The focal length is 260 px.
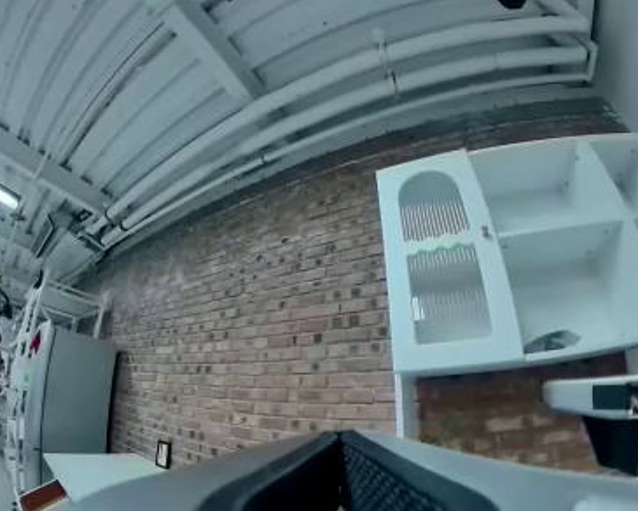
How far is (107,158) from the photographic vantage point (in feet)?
6.01

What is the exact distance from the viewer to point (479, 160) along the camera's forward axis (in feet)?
2.46

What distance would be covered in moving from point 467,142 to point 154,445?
91.63 inches

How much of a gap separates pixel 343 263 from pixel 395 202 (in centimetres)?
42.3

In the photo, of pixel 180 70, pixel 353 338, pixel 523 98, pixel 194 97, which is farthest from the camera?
pixel 194 97

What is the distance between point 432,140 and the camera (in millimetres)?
1206

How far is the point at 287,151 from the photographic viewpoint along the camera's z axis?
1.46 m

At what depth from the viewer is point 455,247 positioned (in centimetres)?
62.7

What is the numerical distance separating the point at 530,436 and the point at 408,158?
48.34 inches

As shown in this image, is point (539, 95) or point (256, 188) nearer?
point (539, 95)

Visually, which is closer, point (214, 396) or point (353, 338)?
point (353, 338)

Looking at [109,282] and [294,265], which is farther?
[109,282]

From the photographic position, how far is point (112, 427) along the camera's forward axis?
1.42 m

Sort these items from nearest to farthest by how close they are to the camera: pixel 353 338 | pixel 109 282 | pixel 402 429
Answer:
pixel 402 429 → pixel 353 338 → pixel 109 282

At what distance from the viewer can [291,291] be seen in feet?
3.89

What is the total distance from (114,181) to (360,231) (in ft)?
7.41

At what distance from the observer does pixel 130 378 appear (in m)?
1.51

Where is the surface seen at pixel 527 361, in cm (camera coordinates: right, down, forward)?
(45.2, 21.6, 45.0)

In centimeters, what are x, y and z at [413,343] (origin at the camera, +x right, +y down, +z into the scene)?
(22.1, 20.3, 57.0)

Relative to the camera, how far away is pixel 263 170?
5.516 feet

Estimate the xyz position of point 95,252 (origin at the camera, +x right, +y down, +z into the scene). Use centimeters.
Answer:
(-238.0, -10.4, 238.7)

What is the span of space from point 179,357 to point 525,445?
165.9cm

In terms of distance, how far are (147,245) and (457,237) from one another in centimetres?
235.3
